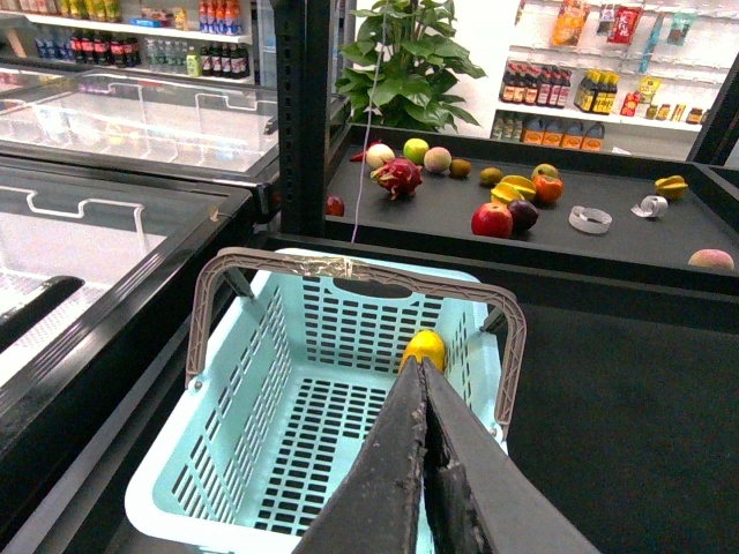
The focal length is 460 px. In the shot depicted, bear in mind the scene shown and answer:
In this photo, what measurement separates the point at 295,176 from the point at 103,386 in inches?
19.85

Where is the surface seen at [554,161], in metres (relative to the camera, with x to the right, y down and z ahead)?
(0.640, -0.421, 1.583)

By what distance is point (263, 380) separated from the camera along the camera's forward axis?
0.58 meters

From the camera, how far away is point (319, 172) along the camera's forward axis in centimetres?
89.7

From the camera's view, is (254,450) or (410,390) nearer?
(410,390)

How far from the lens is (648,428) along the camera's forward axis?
67.5cm

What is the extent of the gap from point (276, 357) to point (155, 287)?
184mm

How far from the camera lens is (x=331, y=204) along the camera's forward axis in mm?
1125

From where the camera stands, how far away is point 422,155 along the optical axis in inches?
58.96

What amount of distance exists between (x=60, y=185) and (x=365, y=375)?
714mm

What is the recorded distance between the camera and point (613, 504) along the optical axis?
57.3 cm

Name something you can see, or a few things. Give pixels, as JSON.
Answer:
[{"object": "mango", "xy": [424, 349]}]

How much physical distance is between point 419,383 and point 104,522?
1.751 ft

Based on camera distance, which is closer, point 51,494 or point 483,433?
point 483,433

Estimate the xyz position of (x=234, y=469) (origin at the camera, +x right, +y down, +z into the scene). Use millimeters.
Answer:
(-146, 202, 498)

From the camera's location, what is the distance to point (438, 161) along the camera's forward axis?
57.31 inches

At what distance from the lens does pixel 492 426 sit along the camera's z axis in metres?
0.41

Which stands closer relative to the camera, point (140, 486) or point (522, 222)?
point (140, 486)
